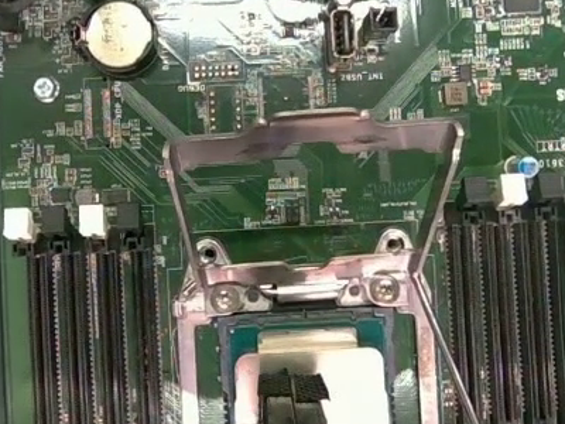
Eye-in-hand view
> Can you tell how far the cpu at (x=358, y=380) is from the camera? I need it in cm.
16.3
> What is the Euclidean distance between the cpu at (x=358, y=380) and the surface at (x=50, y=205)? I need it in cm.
9.9
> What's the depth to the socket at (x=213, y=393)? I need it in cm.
16.8
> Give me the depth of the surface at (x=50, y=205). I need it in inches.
5.9
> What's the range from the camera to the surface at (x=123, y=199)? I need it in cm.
16.7
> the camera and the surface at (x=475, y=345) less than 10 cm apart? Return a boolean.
false
